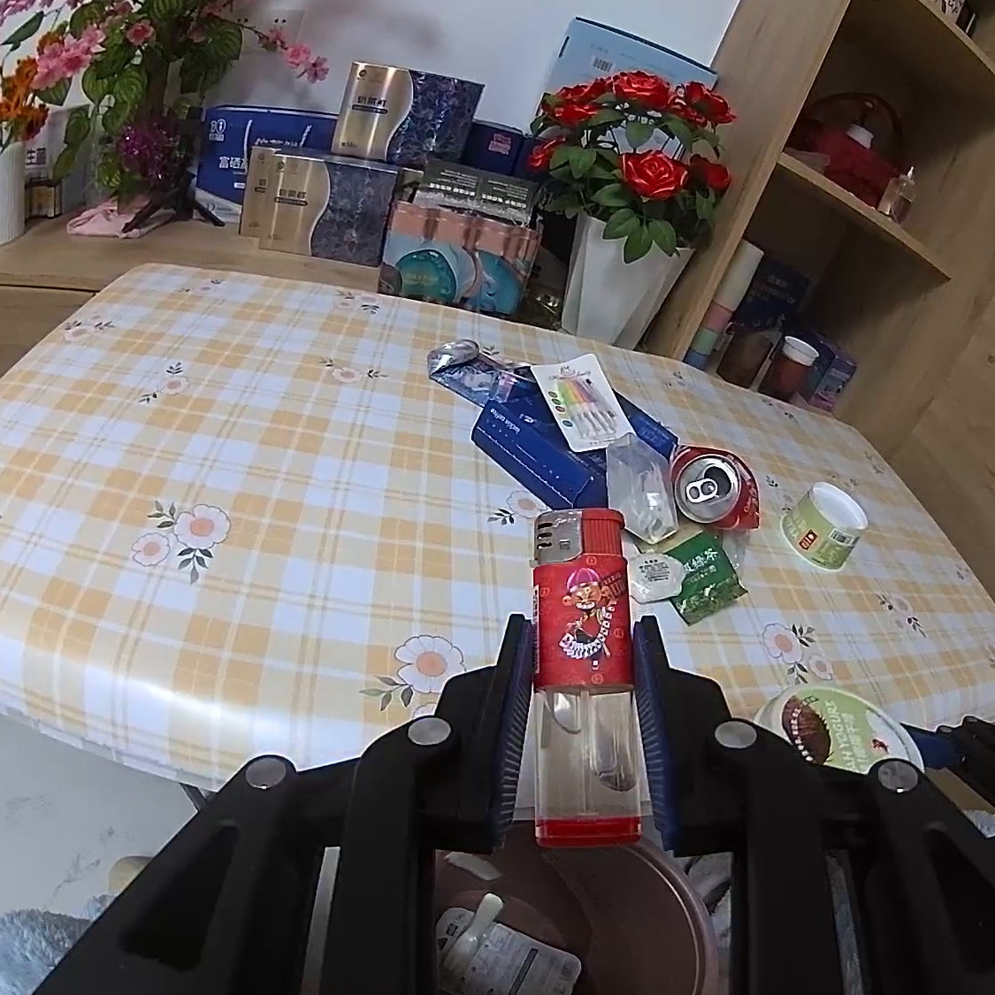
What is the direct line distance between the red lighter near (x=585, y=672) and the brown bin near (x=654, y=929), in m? 0.445 m
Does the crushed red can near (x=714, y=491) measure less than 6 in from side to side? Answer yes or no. yes
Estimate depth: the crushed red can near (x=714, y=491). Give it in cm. 41.6 cm
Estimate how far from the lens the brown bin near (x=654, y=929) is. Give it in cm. 37.2 cm
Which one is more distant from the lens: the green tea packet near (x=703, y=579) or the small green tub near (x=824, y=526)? the small green tub
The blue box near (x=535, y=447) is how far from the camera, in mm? 419 mm
